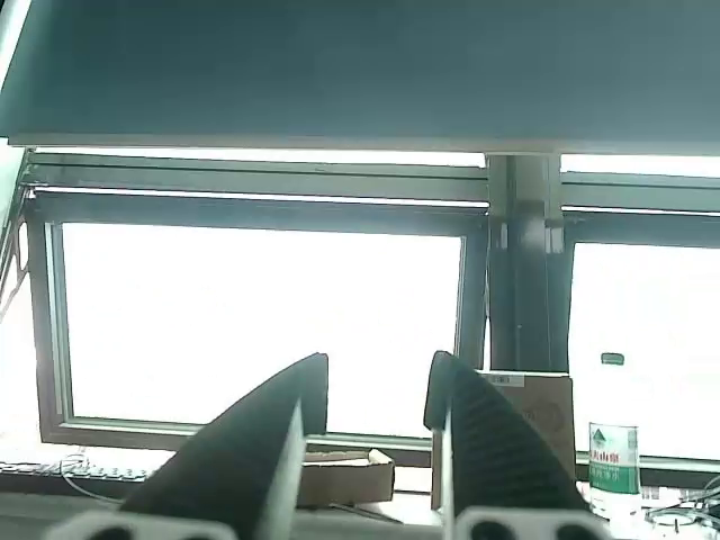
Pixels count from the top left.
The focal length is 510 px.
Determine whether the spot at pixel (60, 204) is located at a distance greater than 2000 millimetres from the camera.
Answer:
no
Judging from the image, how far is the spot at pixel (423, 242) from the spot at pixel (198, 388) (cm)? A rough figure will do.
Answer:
Looks like 52 centimetres.
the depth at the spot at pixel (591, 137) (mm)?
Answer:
Close to 703 millimetres.
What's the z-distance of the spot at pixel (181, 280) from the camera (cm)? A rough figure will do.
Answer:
About 100 centimetres from the camera.
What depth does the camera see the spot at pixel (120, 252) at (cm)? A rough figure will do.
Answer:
Close to 101 centimetres.
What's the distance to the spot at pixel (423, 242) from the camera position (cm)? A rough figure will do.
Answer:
About 96 centimetres.
